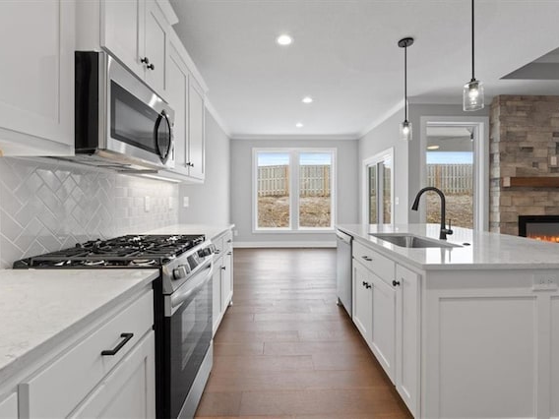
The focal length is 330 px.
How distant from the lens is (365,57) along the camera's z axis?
3415mm

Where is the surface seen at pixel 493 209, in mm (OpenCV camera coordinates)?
(3211, 8, 4869)

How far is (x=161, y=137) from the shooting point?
189cm

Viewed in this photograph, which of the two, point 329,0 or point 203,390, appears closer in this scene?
point 203,390

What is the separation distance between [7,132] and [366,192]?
6990mm

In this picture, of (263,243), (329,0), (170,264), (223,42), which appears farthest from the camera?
(263,243)

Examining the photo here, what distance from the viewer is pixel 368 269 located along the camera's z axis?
2.32 metres

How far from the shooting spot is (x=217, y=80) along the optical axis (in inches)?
160

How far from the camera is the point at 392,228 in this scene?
10.3ft

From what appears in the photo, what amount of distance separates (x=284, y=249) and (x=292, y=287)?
3.26 meters

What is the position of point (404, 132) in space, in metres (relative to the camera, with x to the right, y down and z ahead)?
(1.32, -0.81, 3.40)

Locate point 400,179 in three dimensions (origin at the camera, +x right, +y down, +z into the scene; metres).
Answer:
(1.97, -0.49, 5.32)

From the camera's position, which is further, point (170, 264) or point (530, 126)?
point (530, 126)

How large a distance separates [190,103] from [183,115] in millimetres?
249

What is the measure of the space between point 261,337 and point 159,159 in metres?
1.69

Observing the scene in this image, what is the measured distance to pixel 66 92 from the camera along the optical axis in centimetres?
119

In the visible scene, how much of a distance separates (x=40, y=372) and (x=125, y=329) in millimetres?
359

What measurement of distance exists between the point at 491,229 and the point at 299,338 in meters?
3.82

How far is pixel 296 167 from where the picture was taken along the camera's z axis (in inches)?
309

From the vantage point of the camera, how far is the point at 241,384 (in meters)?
2.07

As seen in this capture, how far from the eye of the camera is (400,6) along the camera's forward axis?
2.50m

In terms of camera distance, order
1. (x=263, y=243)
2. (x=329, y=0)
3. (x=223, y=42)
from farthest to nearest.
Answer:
(x=263, y=243)
(x=223, y=42)
(x=329, y=0)

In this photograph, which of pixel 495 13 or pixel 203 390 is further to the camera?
pixel 495 13
